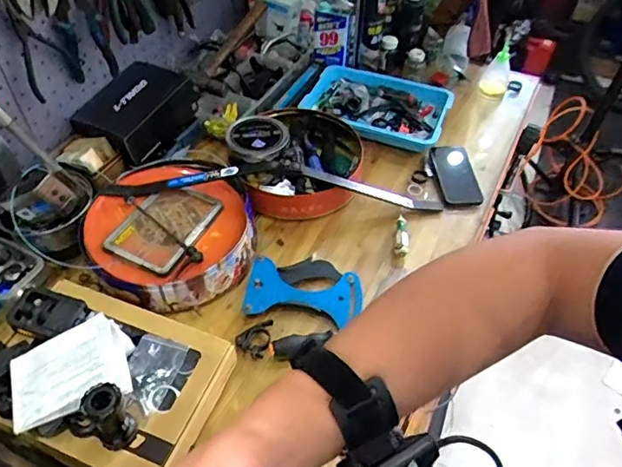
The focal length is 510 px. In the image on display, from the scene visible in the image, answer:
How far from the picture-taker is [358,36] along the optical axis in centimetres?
125.4

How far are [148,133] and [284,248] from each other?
371mm

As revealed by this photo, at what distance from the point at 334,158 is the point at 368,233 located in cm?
20.7

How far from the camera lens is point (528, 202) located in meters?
2.202

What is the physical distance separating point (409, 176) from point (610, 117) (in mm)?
1820

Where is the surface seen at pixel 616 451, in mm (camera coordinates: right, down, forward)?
(761, 544, 1280)

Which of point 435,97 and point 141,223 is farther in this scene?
point 435,97

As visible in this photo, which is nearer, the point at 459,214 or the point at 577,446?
the point at 459,214

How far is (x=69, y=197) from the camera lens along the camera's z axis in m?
0.878

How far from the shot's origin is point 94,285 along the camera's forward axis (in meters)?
0.879

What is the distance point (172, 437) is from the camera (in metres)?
0.651

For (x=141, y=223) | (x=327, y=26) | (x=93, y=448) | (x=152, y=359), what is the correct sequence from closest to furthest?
(x=93, y=448)
(x=152, y=359)
(x=141, y=223)
(x=327, y=26)

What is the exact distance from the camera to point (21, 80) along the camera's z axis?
2.789 ft

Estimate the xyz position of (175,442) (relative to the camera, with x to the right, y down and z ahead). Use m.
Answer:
(-0.174, 0.269, 0.647)

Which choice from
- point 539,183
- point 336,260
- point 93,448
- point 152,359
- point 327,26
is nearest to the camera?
point 93,448

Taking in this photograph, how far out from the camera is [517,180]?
2168mm

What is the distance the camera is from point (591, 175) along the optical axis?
2.383 metres

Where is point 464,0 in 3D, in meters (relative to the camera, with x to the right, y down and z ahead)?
(0.368, -0.560, 1.224)

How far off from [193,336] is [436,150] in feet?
2.277

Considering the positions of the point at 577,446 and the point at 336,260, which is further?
the point at 577,446

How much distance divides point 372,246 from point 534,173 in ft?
5.366

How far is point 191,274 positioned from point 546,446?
1.077 m

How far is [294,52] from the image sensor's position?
4.116ft
